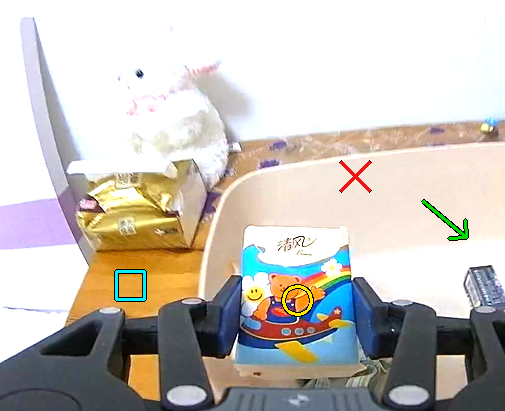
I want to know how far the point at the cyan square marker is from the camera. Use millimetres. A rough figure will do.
396 mm.
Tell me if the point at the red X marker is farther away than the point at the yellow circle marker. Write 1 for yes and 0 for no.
1
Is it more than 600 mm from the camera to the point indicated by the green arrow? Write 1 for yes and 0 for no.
0
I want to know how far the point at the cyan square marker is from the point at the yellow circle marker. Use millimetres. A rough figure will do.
306 mm.
